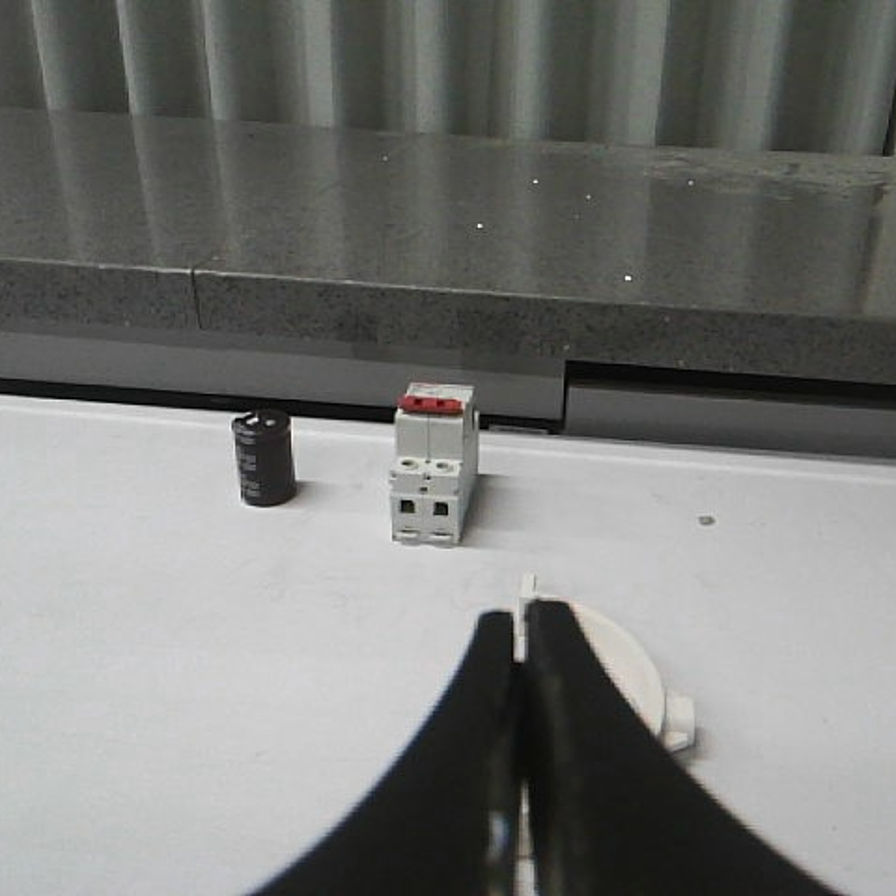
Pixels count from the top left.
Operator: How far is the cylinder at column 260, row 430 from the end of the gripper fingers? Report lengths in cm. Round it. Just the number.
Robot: 40
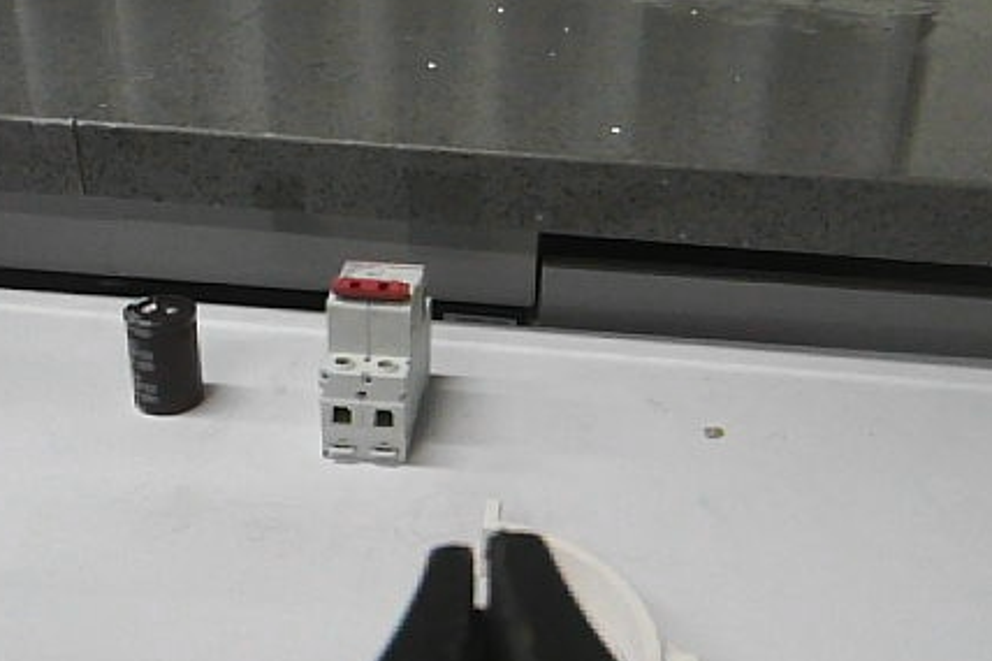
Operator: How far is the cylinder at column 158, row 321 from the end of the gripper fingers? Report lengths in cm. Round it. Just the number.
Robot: 40
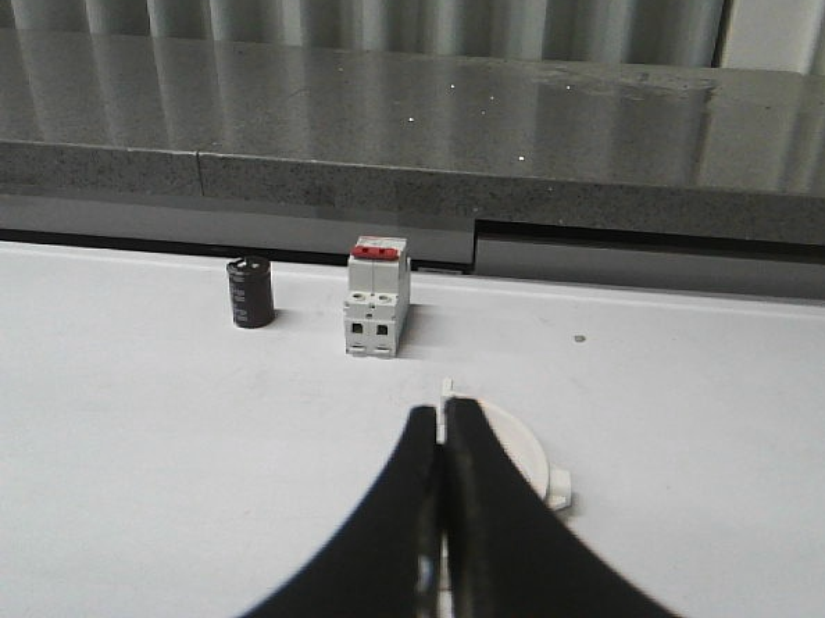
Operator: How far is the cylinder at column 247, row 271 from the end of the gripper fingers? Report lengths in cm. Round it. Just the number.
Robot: 40
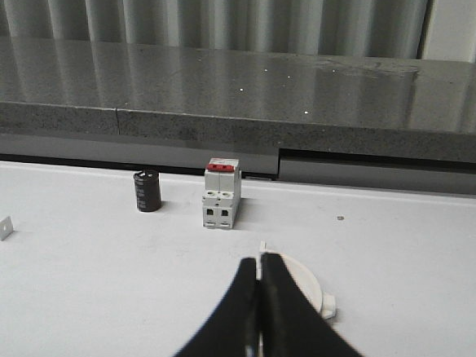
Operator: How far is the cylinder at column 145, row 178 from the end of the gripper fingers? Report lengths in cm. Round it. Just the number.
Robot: 40
